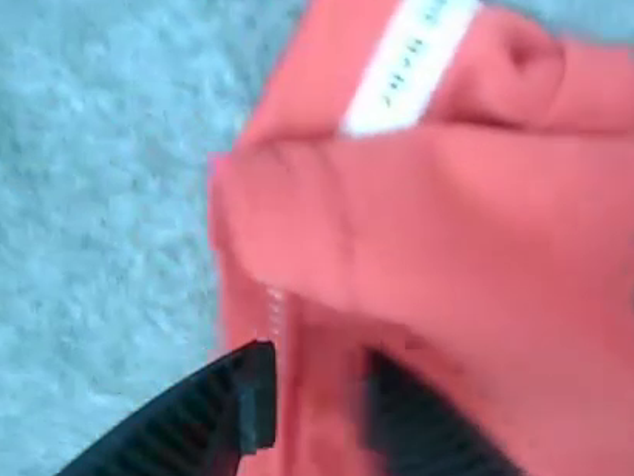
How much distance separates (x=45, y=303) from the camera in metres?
0.150

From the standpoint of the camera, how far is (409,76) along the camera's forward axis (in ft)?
0.396

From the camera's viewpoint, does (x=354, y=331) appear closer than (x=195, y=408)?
No

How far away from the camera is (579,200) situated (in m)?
0.126

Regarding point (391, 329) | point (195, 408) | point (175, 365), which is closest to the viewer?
point (195, 408)

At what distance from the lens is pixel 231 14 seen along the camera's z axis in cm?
12.6

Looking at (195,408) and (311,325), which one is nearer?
(195,408)

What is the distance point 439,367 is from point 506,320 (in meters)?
0.016

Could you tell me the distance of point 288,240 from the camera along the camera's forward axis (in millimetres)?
130

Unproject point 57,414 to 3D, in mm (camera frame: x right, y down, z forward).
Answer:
(-60, 41, 162)

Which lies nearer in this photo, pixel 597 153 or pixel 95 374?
pixel 597 153

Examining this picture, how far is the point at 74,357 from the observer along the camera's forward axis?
156 millimetres

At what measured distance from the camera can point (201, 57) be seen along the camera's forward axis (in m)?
0.129

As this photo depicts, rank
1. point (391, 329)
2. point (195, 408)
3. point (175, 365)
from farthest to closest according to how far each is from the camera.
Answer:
1. point (175, 365)
2. point (391, 329)
3. point (195, 408)

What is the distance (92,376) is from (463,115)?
0.099 m

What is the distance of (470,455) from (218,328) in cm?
6.8

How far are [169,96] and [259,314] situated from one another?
45 millimetres

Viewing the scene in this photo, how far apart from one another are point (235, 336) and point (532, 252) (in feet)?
0.202

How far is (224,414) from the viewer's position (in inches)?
4.38

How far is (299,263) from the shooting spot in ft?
0.431

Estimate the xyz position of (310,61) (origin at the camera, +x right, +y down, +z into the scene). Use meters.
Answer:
(-0.001, -0.031, 0.124)

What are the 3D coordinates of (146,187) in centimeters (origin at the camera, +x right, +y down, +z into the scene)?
(-3.4, -1.0, 14.0)

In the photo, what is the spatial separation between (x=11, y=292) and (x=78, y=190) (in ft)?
0.094
